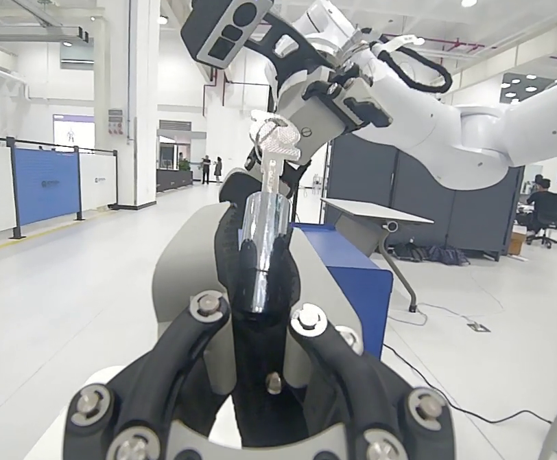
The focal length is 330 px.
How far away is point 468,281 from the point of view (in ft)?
11.899

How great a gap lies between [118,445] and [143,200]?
271.41 inches

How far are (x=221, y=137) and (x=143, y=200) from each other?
2745 millimetres

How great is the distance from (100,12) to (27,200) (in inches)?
143.14

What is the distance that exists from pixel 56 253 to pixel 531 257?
6.304 meters

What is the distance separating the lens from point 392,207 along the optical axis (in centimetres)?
436.4

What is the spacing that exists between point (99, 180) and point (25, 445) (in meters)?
5.118

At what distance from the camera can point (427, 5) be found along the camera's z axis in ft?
21.195

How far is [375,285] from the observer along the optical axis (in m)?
0.719

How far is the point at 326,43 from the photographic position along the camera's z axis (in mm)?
316

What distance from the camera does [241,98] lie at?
794.2 cm

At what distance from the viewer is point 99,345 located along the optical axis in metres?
1.747

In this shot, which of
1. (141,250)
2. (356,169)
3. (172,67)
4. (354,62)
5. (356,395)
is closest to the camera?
(356,395)

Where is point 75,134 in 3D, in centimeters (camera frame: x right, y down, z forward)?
(-396.9, -186.2, 613.9)

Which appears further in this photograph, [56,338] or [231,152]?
[231,152]

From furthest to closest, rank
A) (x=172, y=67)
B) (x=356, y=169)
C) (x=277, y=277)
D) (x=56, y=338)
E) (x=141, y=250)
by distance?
(x=172, y=67) → (x=356, y=169) → (x=141, y=250) → (x=56, y=338) → (x=277, y=277)

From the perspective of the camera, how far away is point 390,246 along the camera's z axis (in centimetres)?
451.5

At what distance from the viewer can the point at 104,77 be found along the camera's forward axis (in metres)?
5.530

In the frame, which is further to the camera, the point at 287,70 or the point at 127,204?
the point at 127,204

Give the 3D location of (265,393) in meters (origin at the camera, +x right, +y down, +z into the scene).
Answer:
(-0.004, 0.051, 0.102)

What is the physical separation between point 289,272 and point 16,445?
153.1 centimetres

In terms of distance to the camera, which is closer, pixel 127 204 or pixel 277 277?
pixel 277 277

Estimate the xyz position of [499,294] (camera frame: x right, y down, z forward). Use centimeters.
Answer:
(216.2, 62.8, 324.6)
